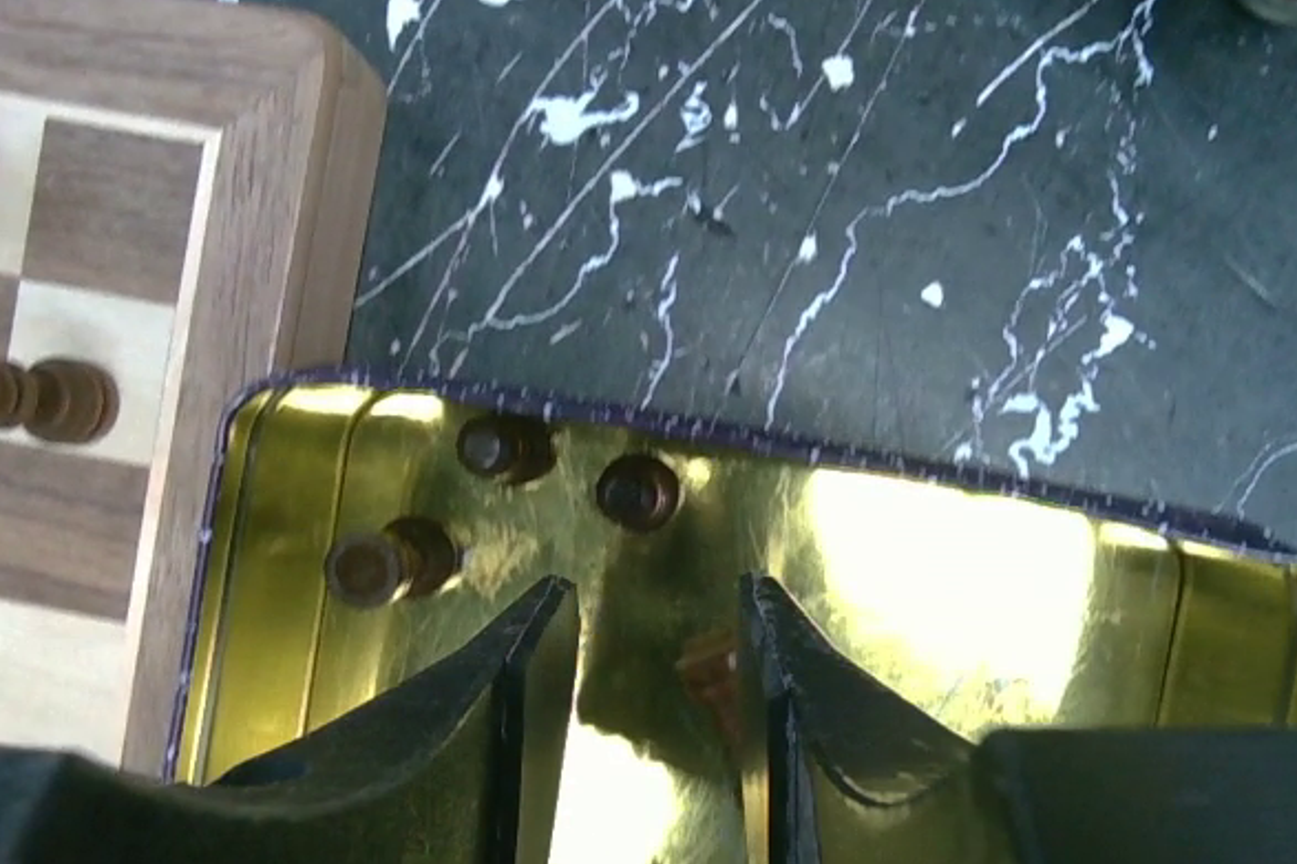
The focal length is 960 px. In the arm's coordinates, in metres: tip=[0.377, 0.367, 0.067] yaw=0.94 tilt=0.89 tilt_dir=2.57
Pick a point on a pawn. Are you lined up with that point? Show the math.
Pawn: at (51, 398)
Where the gripper would land, going straight down: (675, 575)
Gap right in the picture ~ -0.104 m
Gap up in the picture ~ 0.034 m
Picture right, in the arm's axes = (cos(yaw), sin(yaw)) = (cos(0.94), sin(0.94)) = (0.590, 0.808)
Picture up, in the arm's axes = (-sin(yaw), cos(yaw)) = (-0.808, 0.590)
Move = gap right * picture right + gap up * picture up = -0.104 * (0.590, 0.808) + 0.034 * (-0.808, 0.590) = (-0.089, -0.064) m
Target = tip + move = (0.377, 0.367) + (-0.089, -0.064) = (0.288, 0.303) m
Distance to move = sqrt((-0.089)**2 + (-0.064)**2) = 0.110 m
Lined up (within 0.02 m)? 0.110 >= 0.02, so no
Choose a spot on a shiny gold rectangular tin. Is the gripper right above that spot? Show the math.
Shiny gold rectangular tin: at (1039, 613)
Where the gripper would land, going straight down: (675, 575)
Gap right in the picture ~ 0.072 m
Gap up in the picture ~ -0.008 m
Picture right, in the arm's axes = (cos(yaw), sin(yaw)) = (cos(0.94), sin(0.94)) = (0.590, 0.808)
Picture up, in the arm's axes = (-sin(yaw), cos(yaw)) = (-0.808, 0.590)
Move = gap right * picture right + gap up * picture up = 0.072 * (0.590, 0.808) + (-0.008) * (-0.808, 0.590) = (0.049, 0.053) m
Target = tip + move = (0.377, 0.367) + (0.049, 0.053) = (0.426, 0.420) m
Distance to move = sqrt(0.049**2 + 0.053**2) = 0.072 m
Lined up (within 0.02 m)? 0.072 >= 0.02, so no
